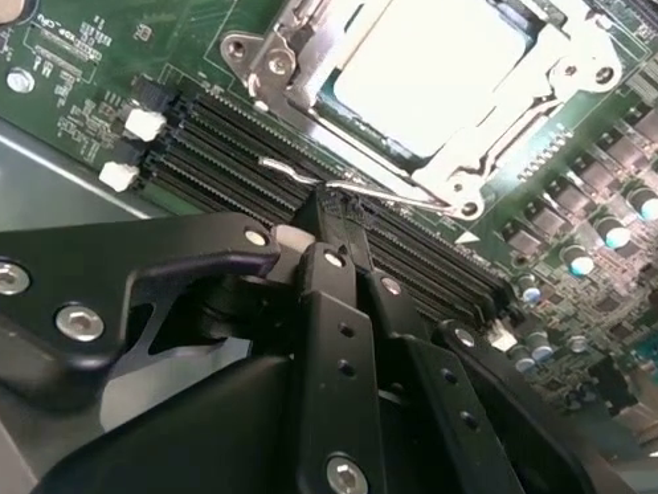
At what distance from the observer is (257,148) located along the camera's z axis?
0.170m

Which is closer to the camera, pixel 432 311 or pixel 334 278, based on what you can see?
pixel 334 278

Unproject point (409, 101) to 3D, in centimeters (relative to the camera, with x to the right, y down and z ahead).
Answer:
(2.3, -4.3, 15.6)

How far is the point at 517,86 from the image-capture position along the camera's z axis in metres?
0.155

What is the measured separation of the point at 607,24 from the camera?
5.81 inches

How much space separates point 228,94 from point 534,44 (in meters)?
0.089

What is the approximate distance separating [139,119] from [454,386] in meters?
0.112

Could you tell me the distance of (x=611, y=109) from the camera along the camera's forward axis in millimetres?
166

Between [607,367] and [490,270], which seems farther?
[607,367]

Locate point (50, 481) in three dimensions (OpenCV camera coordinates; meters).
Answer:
(-0.029, 0.025, 0.053)

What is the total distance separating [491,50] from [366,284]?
0.251 ft

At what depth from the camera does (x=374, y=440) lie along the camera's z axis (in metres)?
0.071

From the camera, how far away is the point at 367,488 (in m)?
0.064

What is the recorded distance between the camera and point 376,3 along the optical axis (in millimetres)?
142

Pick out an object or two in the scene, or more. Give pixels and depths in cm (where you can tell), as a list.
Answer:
- thin silver wire locking lever (285, 168)
- thin silver cpu cover (298, 44): 14.9 cm
- small flat square cpu (428, 44): 14.7 cm

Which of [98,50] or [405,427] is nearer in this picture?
[405,427]

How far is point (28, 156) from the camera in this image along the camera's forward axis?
164mm

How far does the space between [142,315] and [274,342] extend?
2.7cm
